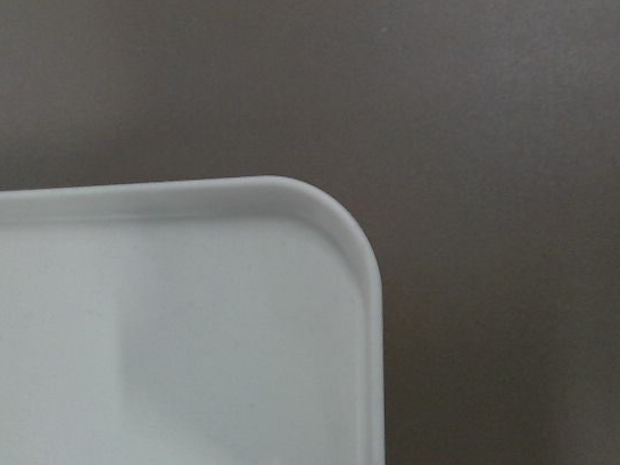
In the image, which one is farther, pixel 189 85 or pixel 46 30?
pixel 46 30

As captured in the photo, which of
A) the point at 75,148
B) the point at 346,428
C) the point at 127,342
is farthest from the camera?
the point at 75,148

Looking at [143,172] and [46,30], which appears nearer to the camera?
[143,172]

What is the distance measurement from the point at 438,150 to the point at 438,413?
0.358ft

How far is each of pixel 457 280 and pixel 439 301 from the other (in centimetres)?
1.2

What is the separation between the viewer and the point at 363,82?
23.2cm

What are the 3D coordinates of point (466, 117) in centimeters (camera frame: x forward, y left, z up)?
(21.9, -6.6, 4.8)

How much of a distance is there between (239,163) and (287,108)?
0.033 m

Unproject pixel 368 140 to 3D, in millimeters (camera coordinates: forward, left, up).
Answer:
(230, -25, 40)

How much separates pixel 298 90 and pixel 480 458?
17.5 centimetres

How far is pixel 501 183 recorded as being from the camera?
214 millimetres

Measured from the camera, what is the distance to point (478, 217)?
215 millimetres

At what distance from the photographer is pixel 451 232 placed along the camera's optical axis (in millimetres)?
217

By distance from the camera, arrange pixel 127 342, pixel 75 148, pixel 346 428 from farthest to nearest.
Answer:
pixel 75 148 > pixel 127 342 > pixel 346 428

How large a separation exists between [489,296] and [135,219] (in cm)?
15.2

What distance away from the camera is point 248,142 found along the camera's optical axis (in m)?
0.244

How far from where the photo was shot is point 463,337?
0.212m

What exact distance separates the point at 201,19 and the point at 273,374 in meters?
0.169

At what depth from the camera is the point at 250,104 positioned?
0.245 m

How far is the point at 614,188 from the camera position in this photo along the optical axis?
0.203 meters

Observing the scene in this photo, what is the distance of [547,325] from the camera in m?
0.205

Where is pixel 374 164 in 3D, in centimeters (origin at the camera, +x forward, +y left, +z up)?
(22.8, -2.8, 3.0)
